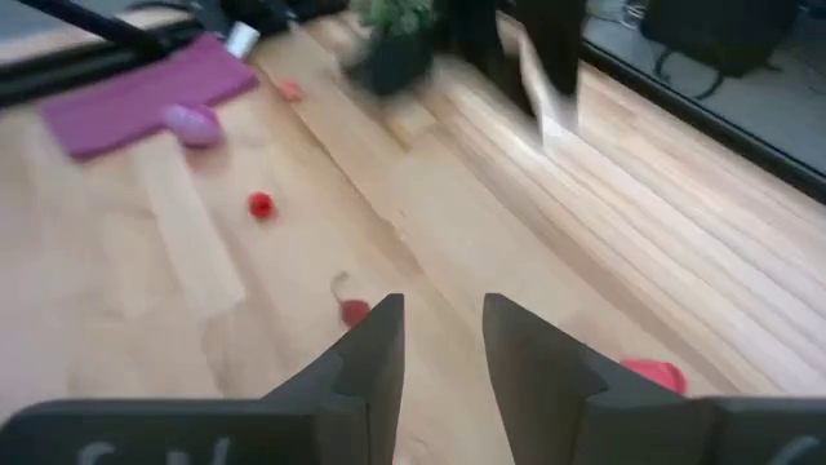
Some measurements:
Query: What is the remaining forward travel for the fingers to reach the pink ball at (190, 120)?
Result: 0.359 m
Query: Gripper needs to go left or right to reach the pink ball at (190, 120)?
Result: left
